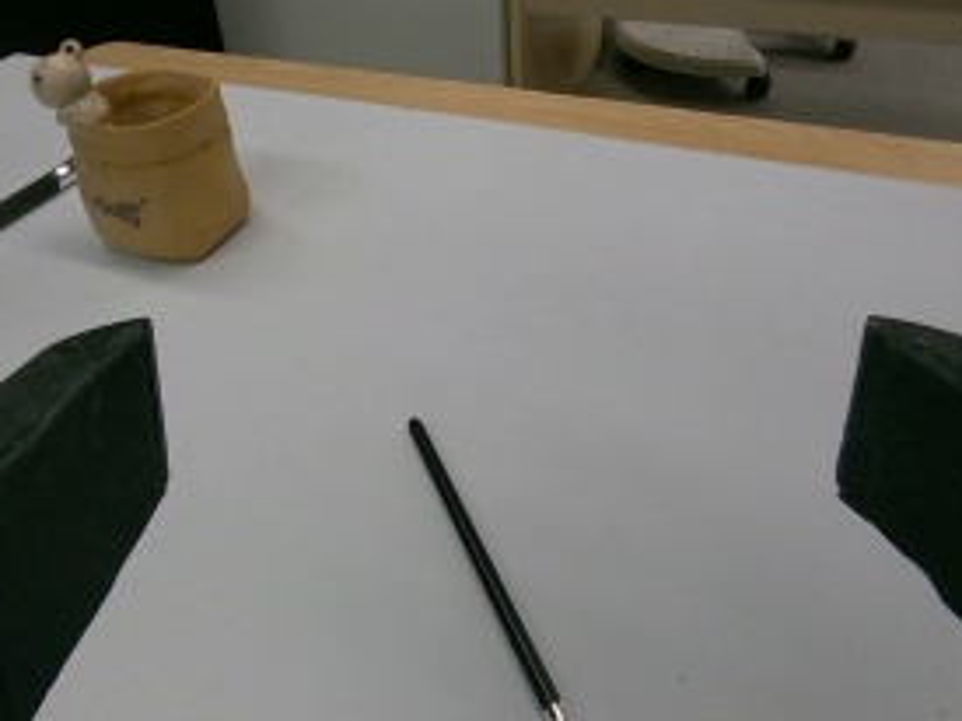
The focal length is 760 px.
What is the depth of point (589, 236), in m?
0.378
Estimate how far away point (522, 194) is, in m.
0.416
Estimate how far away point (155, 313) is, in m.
0.358
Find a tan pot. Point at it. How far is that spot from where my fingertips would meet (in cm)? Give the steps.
Where the fingertips would meet: at (492, 343), depth ≈ 11.2 cm
Tan pot: at (162, 187), depth ≈ 36.0 cm
Ahead = object depth − fingertip depth = 36.0 − 11.2 = 24.8 cm
Right of the fingertips ≈ -13.7 cm
Down from the fingertips ≈ -6.0 cm
Total distance = √(ahead² + right² + down²) = √(24.8² + (-13.7)² + (-6.0)²) = 29.0 cm
